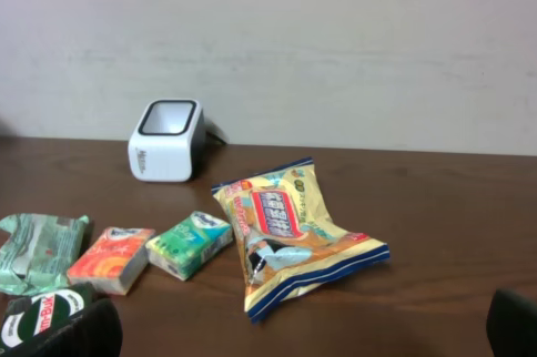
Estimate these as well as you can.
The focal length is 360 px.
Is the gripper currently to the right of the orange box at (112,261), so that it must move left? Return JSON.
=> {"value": true}
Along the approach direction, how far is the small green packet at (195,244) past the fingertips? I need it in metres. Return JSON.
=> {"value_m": 0.220}
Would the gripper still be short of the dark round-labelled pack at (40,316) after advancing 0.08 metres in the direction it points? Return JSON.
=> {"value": true}
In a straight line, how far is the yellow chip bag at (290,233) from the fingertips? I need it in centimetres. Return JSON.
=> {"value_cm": 25.3}
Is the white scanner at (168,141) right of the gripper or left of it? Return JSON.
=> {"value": "left"}
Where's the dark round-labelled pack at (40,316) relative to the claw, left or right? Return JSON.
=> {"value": "left"}
